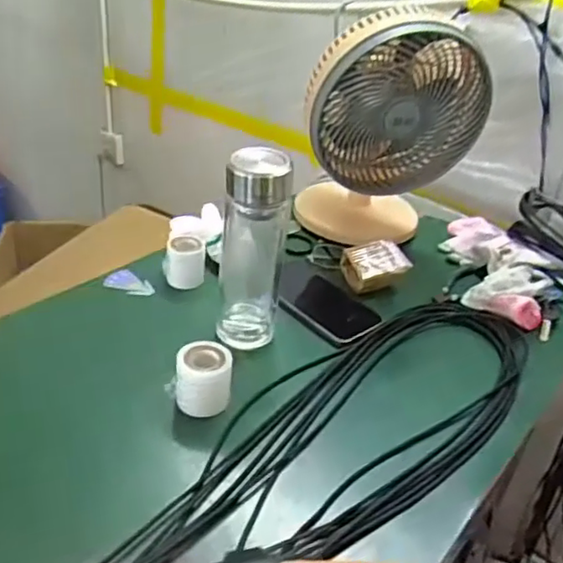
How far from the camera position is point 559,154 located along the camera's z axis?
3.462ft

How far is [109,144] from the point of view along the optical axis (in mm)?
1765

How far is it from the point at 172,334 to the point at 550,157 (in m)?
0.732

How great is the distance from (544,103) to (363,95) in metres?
0.423

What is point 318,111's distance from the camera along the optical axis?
73.3 cm

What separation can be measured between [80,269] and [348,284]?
0.938 m

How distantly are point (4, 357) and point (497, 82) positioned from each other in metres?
0.871

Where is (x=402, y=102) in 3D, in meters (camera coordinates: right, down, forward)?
(0.145, -0.215, 0.752)

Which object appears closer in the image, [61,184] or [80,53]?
[80,53]

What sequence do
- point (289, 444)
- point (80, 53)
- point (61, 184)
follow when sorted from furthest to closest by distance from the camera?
1. point (61, 184)
2. point (80, 53)
3. point (289, 444)

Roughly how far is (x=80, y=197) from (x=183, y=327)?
48.81 inches

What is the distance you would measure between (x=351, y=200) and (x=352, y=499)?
544 millimetres

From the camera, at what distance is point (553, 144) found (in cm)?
106.2

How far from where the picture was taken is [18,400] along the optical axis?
2.217 feet

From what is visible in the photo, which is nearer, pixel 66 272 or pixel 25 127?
pixel 66 272

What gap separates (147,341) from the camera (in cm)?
73.8

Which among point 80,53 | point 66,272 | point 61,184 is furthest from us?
point 61,184

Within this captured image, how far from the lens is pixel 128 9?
1572 millimetres

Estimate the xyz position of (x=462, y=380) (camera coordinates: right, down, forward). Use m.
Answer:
(0.185, 0.102, 0.638)

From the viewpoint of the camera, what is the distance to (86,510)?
2.192ft

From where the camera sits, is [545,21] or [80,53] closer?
[545,21]

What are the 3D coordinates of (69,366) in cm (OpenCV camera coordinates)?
(-24.1, 9.7, 70.7)

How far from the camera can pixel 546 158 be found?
1077mm
